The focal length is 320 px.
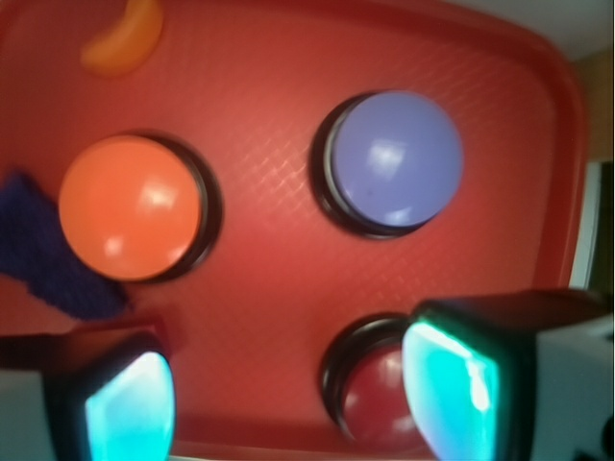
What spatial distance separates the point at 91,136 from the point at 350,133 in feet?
0.522

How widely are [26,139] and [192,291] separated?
5.68 inches

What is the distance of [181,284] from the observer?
0.658 feet

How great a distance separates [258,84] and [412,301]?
17.6 centimetres

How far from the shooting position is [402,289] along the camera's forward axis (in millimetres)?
214

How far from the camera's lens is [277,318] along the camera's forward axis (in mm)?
207

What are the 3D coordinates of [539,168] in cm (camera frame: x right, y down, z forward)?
(18.0, -4.8, 21.8)

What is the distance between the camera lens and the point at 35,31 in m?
0.184

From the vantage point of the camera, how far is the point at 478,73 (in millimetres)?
211

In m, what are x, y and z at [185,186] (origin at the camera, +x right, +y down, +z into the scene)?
(-0.056, -0.026, 0.167)

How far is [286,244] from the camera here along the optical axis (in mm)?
206

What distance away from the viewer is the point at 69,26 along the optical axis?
186 mm

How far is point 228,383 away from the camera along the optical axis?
206mm

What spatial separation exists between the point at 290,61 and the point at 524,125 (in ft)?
0.564

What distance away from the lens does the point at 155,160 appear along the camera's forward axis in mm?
163

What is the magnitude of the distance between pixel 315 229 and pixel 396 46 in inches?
5.30

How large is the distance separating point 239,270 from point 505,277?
18.8cm

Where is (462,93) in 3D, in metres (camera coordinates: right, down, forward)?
(0.118, -0.098, 0.212)
